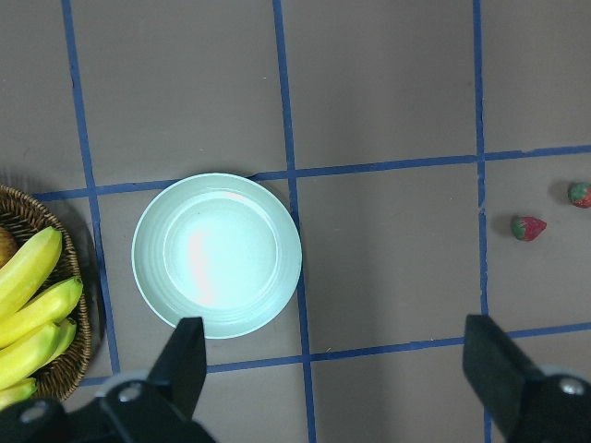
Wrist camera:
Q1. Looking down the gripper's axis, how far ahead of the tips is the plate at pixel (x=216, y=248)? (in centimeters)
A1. Approximately 35.2 cm

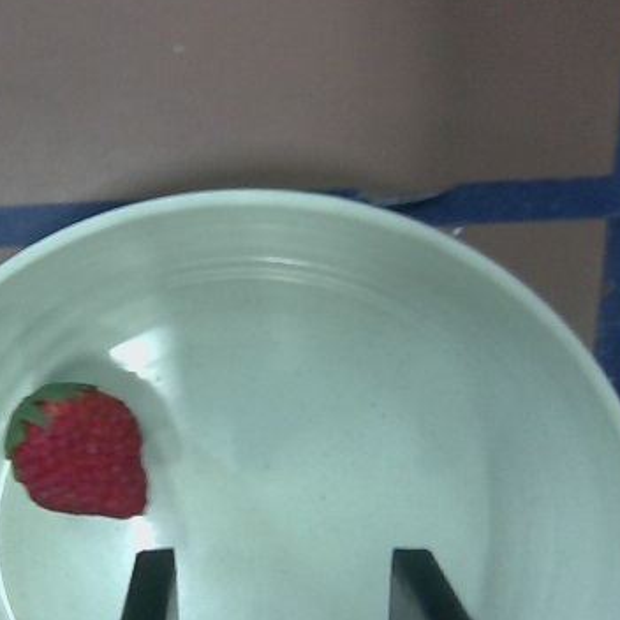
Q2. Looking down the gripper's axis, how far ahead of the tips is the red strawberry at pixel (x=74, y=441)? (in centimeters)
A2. Approximately 4.1 cm

